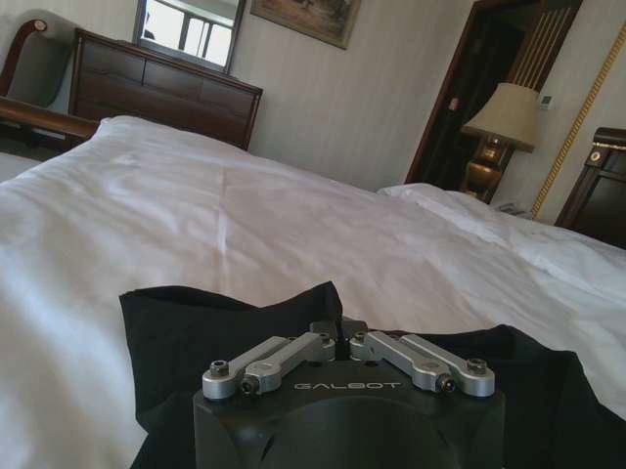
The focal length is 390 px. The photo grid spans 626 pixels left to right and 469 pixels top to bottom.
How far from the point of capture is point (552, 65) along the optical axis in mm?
2335

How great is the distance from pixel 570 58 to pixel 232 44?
224.6cm

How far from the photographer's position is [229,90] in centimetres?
259.7

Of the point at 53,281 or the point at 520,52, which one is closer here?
the point at 53,281

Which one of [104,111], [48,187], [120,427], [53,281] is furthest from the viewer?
[104,111]

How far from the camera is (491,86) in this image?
3.28 m

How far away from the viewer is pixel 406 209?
124.0 centimetres

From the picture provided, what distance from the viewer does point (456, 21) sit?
327.2 centimetres

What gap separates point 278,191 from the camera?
0.85m

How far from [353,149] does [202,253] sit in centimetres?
316.6

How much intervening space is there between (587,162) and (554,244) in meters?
1.20

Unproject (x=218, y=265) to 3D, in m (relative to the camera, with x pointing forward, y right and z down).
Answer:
(0.416, -0.105, 0.027)

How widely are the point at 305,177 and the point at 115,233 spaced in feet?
2.55

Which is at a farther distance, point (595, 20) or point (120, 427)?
point (595, 20)

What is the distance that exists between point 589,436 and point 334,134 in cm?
321.1

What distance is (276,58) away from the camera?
3033mm

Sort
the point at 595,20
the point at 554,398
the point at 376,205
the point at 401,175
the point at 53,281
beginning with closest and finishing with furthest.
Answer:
the point at 53,281 < the point at 554,398 < the point at 376,205 < the point at 595,20 < the point at 401,175

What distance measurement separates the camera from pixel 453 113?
338.0cm

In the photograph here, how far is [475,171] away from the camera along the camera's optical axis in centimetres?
236.2

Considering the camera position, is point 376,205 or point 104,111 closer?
point 376,205

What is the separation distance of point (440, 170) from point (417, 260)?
307.6cm

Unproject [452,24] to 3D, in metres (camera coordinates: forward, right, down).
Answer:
(3.273, 1.169, -1.843)

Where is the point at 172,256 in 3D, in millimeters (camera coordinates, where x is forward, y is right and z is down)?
(411, -153, 18)
